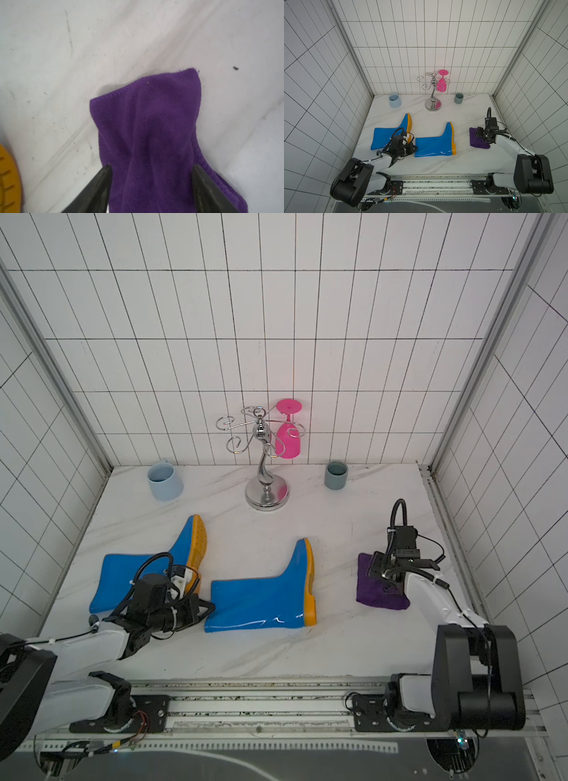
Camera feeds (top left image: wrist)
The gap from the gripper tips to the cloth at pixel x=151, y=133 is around 1 inch.
